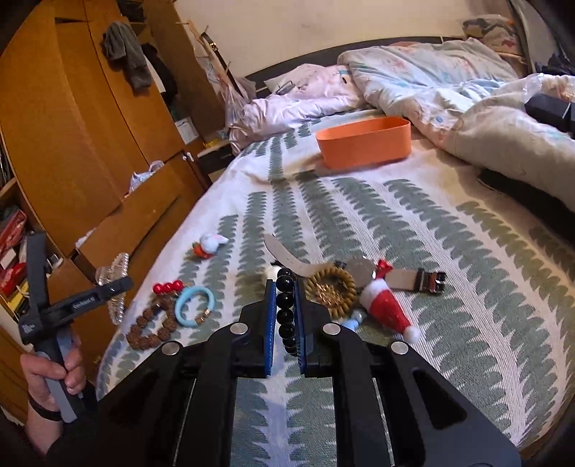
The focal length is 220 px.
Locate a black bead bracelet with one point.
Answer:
(286,313)

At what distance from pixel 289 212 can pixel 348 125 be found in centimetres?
28.4

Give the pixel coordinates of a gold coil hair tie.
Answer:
(332,291)

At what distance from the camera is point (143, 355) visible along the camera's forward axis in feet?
0.741

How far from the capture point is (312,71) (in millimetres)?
1151

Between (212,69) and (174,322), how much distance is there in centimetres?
158.4

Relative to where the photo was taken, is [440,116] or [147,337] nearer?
[147,337]

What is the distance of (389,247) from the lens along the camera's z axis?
225 mm

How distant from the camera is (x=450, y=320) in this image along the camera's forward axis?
0.454 feet

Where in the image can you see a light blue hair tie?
(192,305)

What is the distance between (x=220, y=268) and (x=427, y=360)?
30.7 centimetres

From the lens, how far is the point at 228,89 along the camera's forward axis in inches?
50.34

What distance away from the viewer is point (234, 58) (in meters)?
1.381

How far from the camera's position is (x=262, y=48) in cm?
131.6

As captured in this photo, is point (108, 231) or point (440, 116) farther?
point (108, 231)

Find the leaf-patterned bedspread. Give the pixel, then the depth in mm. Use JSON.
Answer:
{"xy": [449, 252], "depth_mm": 184}

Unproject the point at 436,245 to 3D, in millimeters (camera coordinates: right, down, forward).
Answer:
(164, 15, 198)

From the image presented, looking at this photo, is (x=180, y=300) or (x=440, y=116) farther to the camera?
(x=440, y=116)

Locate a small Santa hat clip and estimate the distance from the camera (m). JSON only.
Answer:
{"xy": [385, 305], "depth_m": 0.163}

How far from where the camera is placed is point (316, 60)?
1.305m

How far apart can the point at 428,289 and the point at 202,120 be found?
2099mm

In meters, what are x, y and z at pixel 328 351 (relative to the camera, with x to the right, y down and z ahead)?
(0.015, 0.041, 0.066)
